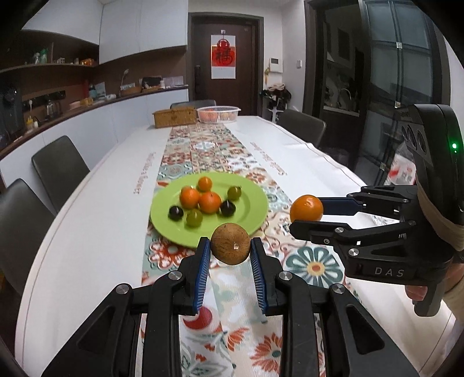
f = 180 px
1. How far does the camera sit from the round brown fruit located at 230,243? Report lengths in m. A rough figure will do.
It's 0.11 meters away.
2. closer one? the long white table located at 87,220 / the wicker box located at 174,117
That's the long white table.
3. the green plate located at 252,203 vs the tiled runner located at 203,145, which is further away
I'd go with the tiled runner.
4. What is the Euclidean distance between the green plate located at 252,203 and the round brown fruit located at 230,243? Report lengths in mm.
It comes to 228 millimeters.
